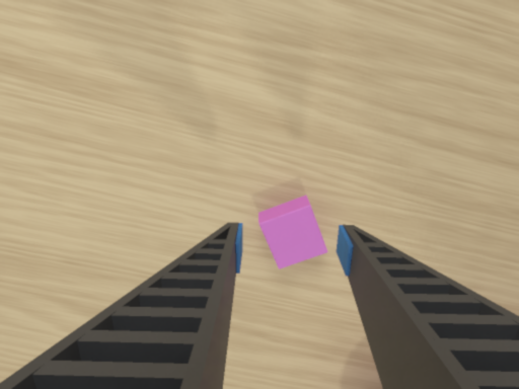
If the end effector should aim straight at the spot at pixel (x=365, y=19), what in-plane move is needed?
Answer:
Right: 3.1 centimetres and up: 7.5 centimetres
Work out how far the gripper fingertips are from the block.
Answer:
3.4 centimetres
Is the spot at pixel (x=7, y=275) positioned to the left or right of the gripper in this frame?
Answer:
Left
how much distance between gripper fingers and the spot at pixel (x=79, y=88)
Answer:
10.9 centimetres
